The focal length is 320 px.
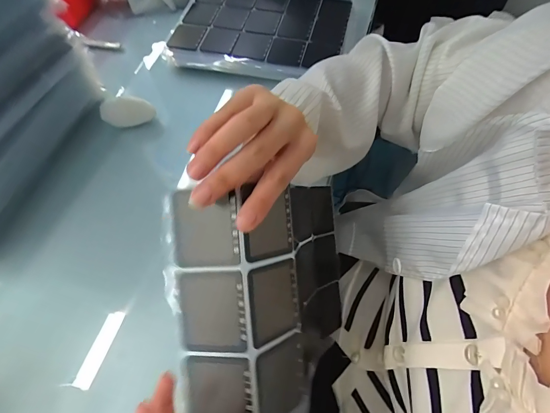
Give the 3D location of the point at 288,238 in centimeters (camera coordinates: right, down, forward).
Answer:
(1.0, 2.5, 25.0)

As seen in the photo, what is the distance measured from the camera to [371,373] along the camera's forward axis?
0.355 metres

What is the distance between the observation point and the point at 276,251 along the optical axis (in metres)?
0.239

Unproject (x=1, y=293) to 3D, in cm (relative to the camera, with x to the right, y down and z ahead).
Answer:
(-35.7, 11.3, 41.5)

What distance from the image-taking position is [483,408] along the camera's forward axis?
0.727 feet

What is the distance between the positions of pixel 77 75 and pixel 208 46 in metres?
0.228

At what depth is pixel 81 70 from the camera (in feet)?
1.346

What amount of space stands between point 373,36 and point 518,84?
0.193 meters

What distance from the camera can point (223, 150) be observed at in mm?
204

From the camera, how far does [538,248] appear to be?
8.01 inches

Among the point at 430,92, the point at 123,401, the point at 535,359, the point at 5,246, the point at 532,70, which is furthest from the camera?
the point at 123,401

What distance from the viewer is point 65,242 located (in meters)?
0.517

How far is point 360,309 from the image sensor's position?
1.368ft

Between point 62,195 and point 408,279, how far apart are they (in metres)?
0.499

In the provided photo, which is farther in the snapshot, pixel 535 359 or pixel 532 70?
pixel 532 70

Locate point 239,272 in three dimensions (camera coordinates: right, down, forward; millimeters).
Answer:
(-24, 44, 216)

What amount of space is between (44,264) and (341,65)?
19.76 inches

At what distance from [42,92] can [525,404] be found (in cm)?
52.7

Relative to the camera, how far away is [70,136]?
1.519 feet

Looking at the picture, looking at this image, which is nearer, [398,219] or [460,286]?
[460,286]

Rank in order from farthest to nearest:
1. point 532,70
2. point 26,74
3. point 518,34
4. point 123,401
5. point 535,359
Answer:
1. point 123,401
2. point 26,74
3. point 518,34
4. point 532,70
5. point 535,359

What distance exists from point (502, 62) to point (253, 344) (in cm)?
28.5
